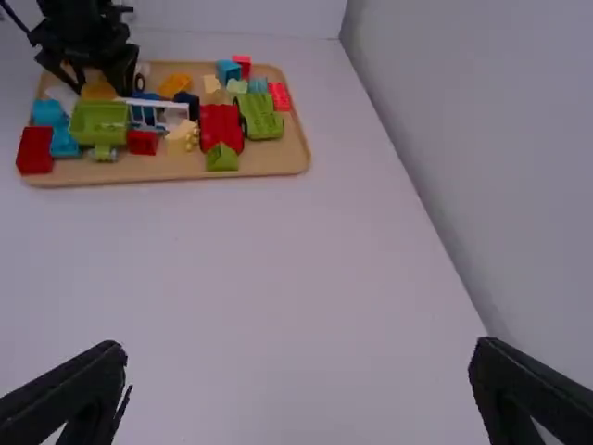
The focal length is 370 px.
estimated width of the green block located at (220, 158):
0.043 m
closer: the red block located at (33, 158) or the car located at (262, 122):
The red block
